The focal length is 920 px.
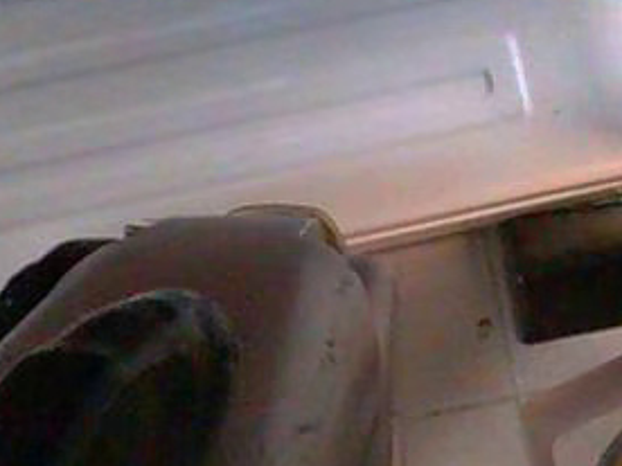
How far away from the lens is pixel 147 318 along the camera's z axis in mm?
94

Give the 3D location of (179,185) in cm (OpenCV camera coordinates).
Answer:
(-5.1, -1.9, 37.5)

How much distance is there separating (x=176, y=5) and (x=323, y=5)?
5.7 cm

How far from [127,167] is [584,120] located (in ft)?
0.600

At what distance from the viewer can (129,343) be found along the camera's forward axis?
0.281 ft

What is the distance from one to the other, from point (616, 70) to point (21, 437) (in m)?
0.315

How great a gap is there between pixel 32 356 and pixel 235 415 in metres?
0.031

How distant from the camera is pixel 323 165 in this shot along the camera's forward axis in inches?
14.50

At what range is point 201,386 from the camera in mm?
97

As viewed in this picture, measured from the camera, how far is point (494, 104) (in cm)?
36.1

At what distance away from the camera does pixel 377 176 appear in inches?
14.46

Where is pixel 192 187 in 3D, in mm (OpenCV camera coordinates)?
(-46, -18, 375)

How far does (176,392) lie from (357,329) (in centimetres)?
5.9

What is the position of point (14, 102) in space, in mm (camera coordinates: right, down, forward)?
(-113, -51, 376)

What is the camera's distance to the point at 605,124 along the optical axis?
354 mm

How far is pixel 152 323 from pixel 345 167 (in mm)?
279

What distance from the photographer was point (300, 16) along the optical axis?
35.6 cm

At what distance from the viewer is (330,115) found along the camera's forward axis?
361mm
